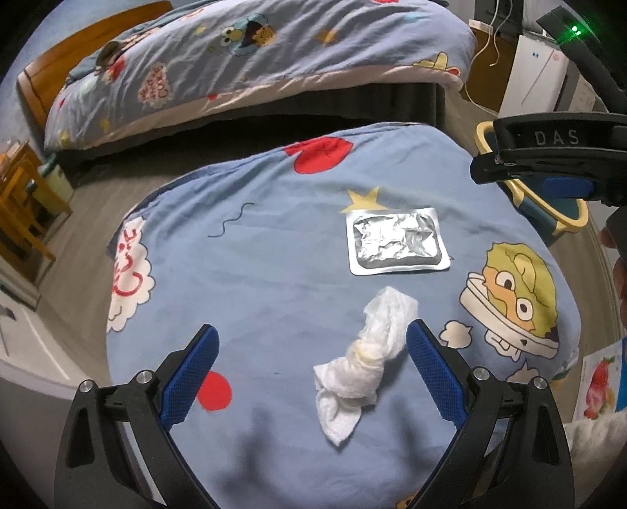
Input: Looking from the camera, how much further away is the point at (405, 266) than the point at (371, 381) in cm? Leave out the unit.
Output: 7.7
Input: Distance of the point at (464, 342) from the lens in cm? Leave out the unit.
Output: 16.9
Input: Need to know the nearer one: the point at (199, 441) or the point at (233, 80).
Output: point at (199, 441)
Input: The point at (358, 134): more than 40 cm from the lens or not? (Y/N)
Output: N
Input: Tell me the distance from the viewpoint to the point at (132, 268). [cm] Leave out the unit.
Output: 21.4
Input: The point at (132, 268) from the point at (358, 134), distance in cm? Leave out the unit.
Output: 34.3
